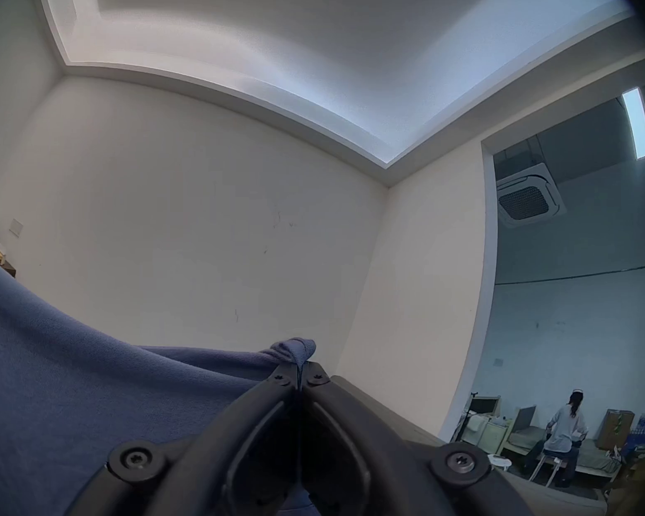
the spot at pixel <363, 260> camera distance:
1558 mm
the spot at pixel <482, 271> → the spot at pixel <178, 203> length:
1523 mm
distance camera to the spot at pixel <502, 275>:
4305 mm
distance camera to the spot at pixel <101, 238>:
942 mm
